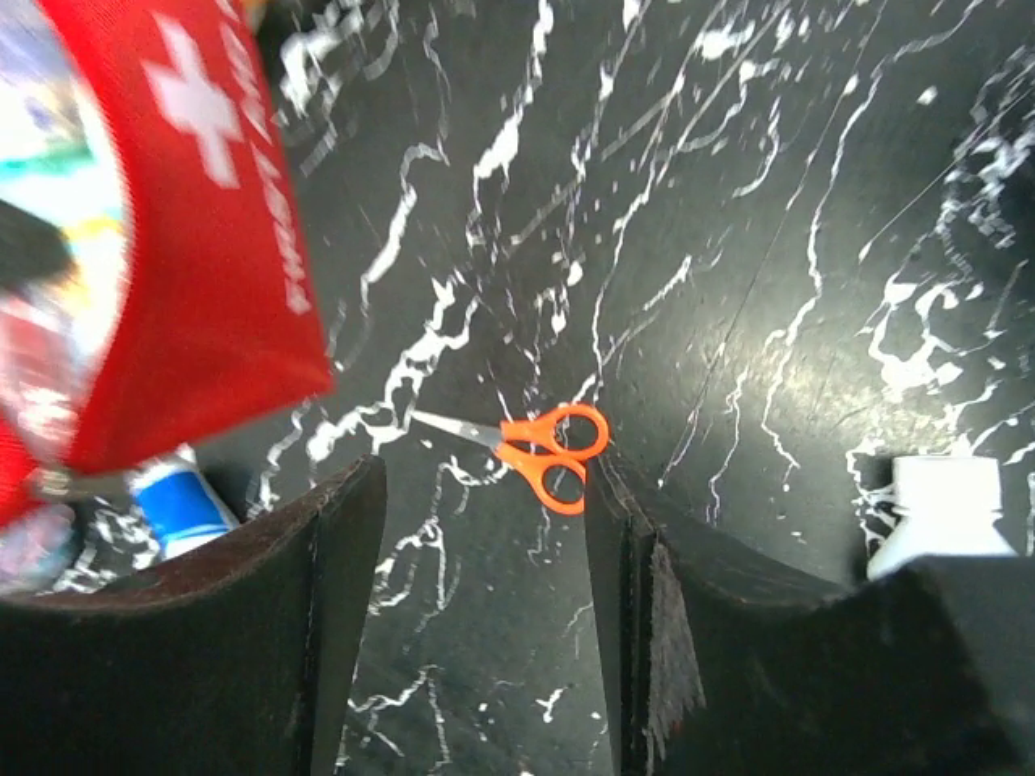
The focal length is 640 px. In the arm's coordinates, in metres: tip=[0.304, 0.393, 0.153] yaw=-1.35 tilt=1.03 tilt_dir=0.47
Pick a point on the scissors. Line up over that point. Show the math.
Scissors: at (521, 430)
Where the gripper would land: (606, 462)
Gap right in the picture: about -0.037 m
Gap up in the picture: about 0.013 m
Picture right, in the arm's axes = (cos(yaw), sin(yaw)) = (cos(-1.35), sin(-1.35)) = (0.219, -0.976)
Picture up, in the arm's axes = (-sin(yaw), cos(yaw)) = (0.976, 0.219)
Move = gap right * picture right + gap up * picture up = -0.037 * (0.219, -0.976) + 0.013 * (0.976, 0.219) = (0.005, 0.039) m
Goal = tip + move = (0.304, 0.393) + (0.005, 0.039) = (0.309, 0.432) m
Distance to move = sqrt(0.005^2 + 0.039^2) = 0.039 m
Lined up already (within 0.02 m)? 0.039 >= 0.02, so no
